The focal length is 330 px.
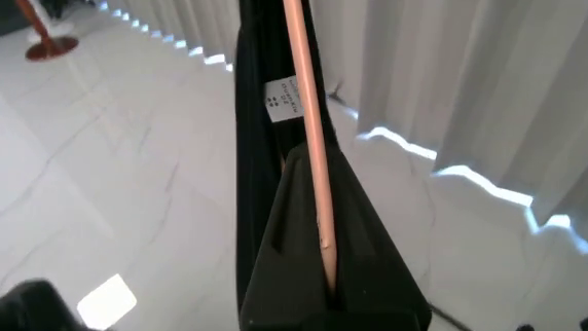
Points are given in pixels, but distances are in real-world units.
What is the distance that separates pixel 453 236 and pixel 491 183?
333mm

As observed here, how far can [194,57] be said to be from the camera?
2.37 m

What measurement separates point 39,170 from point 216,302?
123.3 cm

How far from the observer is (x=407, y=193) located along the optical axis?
1437 millimetres

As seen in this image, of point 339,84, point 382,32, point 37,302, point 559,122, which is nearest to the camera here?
point 37,302

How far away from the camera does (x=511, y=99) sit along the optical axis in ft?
3.92

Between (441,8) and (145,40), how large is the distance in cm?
227.1

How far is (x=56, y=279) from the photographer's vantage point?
1239mm

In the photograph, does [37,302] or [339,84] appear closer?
[37,302]

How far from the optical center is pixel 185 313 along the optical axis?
1145 millimetres

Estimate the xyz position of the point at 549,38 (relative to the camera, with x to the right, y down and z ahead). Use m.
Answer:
(0.771, -0.383, 1.001)

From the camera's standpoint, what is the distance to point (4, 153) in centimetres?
175.5

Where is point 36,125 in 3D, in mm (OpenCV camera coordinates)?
(-1539, -236, 1914)

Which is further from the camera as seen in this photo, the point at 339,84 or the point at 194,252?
the point at 339,84

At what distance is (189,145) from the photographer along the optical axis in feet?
5.69

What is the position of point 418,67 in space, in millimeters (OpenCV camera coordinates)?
(515, -406, 1375)

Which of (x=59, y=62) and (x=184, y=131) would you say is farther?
(x=59, y=62)

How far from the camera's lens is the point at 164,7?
236.7 centimetres

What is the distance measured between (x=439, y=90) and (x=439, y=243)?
611mm

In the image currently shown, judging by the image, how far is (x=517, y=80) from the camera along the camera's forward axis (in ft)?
3.75

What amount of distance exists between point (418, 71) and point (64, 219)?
1667 millimetres

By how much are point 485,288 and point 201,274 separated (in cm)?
100.6

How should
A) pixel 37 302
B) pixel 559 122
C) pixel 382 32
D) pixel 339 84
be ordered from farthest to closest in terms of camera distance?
pixel 339 84 → pixel 382 32 → pixel 559 122 → pixel 37 302
